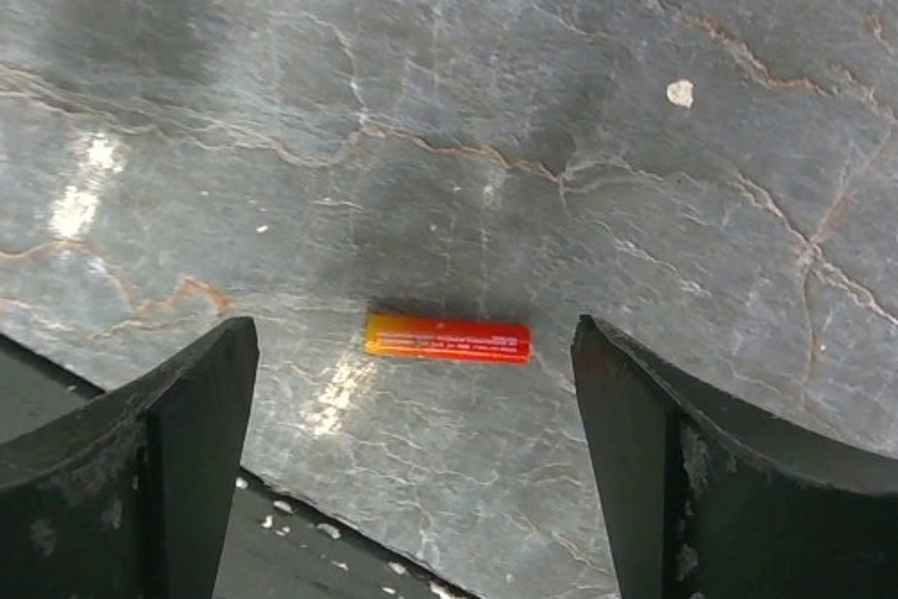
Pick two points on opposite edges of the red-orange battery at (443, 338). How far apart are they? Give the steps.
Real size ~ 4.2 cm
Edges: (363, 332), (529, 346)
Apparent size = sqrt((529 - 363)**2 + (346 - 332)**2) = 167 px
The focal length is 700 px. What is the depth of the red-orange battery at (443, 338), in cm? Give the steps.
Distance from the camera = focal length * real size / apparent size = 700 * 4.2 / 167 = 17.6 cm
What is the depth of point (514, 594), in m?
0.211
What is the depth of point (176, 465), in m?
0.102
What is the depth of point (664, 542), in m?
0.098
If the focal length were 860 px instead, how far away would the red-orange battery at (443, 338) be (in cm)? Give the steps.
Distance from the camera = focal length * real size / apparent size = 860 * 4.2 / 167 = 21.6 cm
